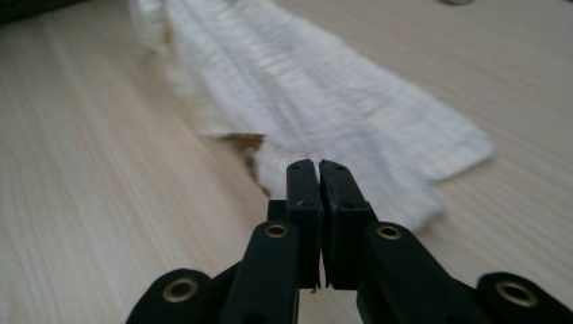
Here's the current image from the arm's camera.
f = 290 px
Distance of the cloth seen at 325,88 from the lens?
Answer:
236 mm
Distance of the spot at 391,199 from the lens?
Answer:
165 mm
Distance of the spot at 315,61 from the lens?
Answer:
256 mm
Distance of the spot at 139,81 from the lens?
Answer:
242 mm
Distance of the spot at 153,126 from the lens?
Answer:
213 mm
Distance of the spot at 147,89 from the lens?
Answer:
236 mm
